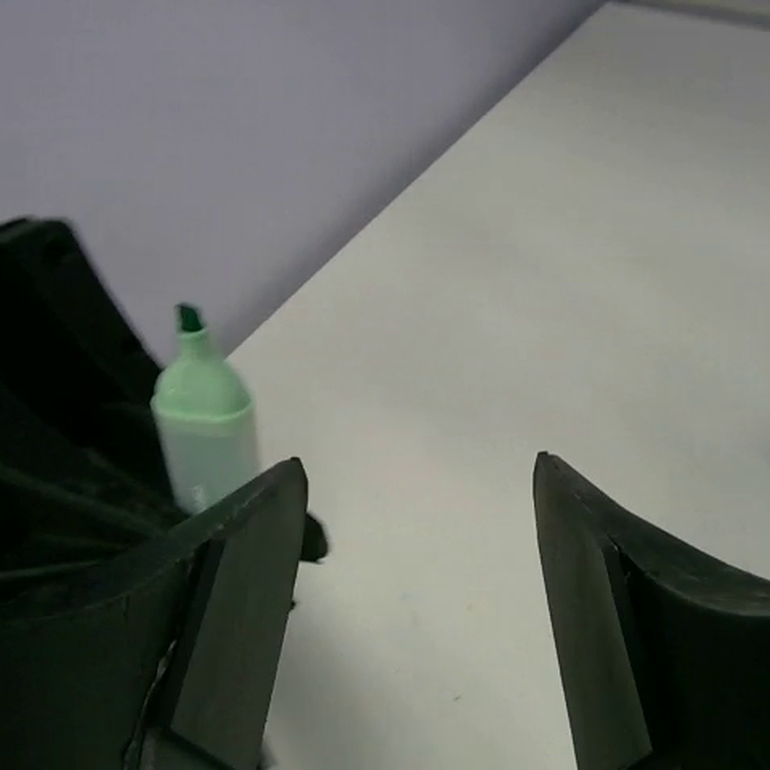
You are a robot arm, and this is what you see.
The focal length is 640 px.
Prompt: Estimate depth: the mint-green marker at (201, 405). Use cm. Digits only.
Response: 14.5

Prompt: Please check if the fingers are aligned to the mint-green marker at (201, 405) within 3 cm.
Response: No.

